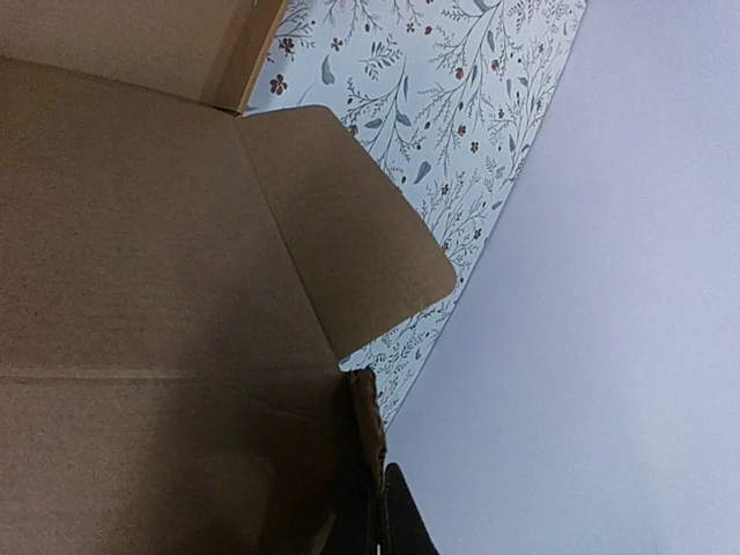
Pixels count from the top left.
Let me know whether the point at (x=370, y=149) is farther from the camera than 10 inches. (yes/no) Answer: yes
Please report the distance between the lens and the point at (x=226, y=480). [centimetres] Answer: around 7.9 centimetres
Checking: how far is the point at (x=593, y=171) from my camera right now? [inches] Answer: around 20.4 inches
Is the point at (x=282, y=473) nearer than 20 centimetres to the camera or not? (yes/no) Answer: yes
